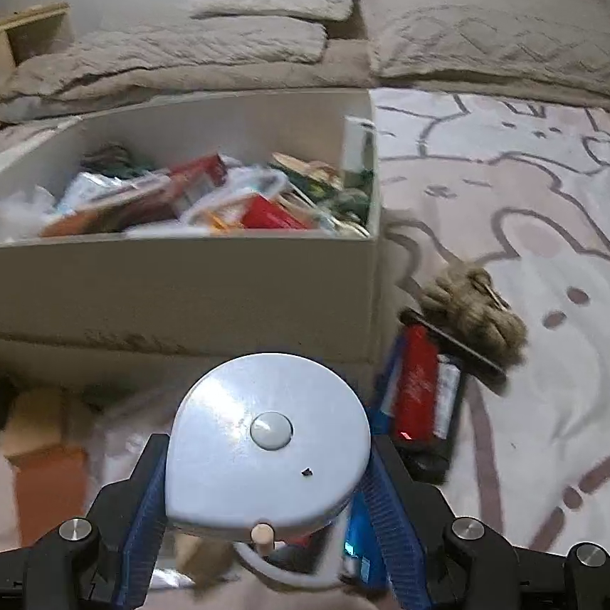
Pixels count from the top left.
Should someone behind the camera, looking the same way, grab the white cardboard box at pixel (75, 310) with their right or left hand if they want to reach across their body?
right
Ignoring the half of the frame that the part of the white cardboard box at pixel (75, 310) is missing from, which half remains to look at, left or right?
left
